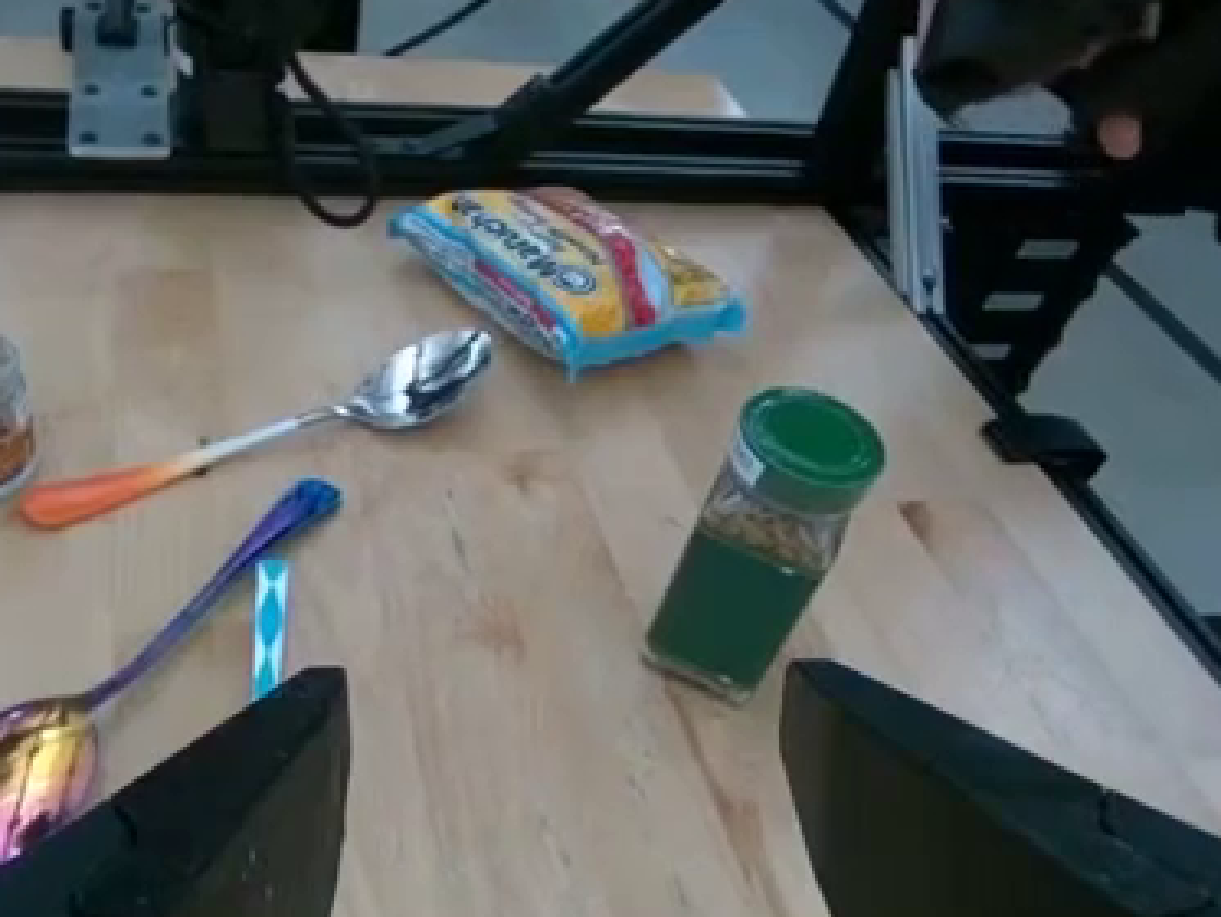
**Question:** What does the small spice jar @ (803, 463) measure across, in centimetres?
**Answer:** 4.0 cm

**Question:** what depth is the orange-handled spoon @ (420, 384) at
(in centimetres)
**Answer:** 44.6 cm

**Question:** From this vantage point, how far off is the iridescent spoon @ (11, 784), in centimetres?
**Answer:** 30.2 cm

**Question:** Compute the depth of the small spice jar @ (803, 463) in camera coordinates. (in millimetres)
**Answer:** 308 mm

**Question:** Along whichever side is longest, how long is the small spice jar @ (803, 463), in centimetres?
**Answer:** 10.9 cm

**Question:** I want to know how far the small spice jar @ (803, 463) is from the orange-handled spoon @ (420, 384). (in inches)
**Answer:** 7.3 in

